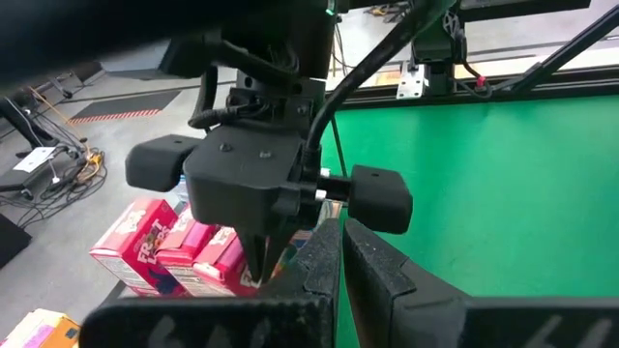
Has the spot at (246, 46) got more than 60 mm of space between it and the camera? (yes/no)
yes

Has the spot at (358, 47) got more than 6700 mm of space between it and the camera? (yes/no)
no

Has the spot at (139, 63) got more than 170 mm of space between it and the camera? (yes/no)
no

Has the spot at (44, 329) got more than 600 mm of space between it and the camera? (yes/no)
no

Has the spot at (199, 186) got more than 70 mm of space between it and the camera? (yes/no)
yes

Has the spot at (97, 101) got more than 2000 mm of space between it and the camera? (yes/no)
yes

